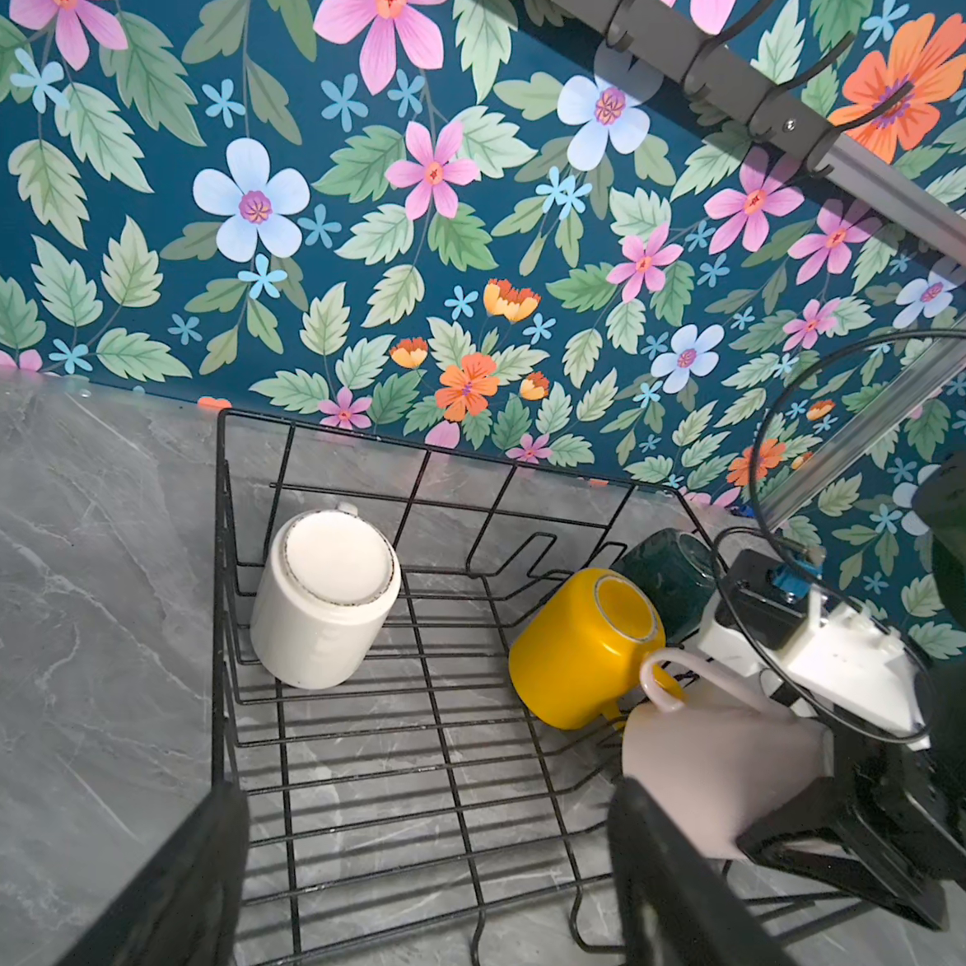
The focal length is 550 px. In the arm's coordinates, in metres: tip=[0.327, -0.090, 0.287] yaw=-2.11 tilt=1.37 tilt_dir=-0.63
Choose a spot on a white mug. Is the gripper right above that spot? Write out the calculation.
White mug: pixel (334, 574)
Spot straight below the gripper: below the picture
Offset right in the picture ≈ 0.001 m
Offset up in the picture ≈ 0.188 m
Picture right, in the arm's axes = (cos(yaw), sin(yaw)) = (cos(-2.11), sin(-2.11)) = (-0.513, -0.858)
Picture up, in the arm's axes = (-sin(yaw), cos(yaw)) = (0.858, -0.513)
Move = offset right × picture right + offset up × picture up = 0.001 × (-0.513, -0.858) + 0.188 × (0.858, -0.513) = (0.161, -0.097) m
Goal = tip + move = (0.327, -0.090) + (0.161, -0.097) = (0.488, -0.187) m
Distance to move = √(0.161² + (-0.097)²) = 0.188 m
Lined up (within 0.02 m)? 0.188 ≥ 0.02, so no
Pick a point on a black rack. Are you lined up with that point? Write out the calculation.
Black rack: pixel (427, 810)
Spot straight below the gripper: below the picture
Offset right in the picture ≈ 0.106 m
Offset up in the picture ≈ 0.116 m
Picture right, in the arm's axes = (cos(yaw), sin(yaw)) = (cos(-2.11), sin(-2.11)) = (-0.513, -0.858)
Picture up, in the arm's axes = (-sin(yaw), cos(yaw)) = (0.858, -0.513)
Move = offset right × picture right + offset up × picture up = 0.106 × (-0.513, -0.858) + 0.116 × (0.858, -0.513) = (0.045, -0.150) m
Goal = tip + move = (0.327, -0.090) + (0.045, -0.150) = (0.372, -0.240) m
Distance to move = √(0.045² + (-0.150)²) = 0.157 m
Lined up (within 0.02 m)? 0.157 ≥ 0.02, so no
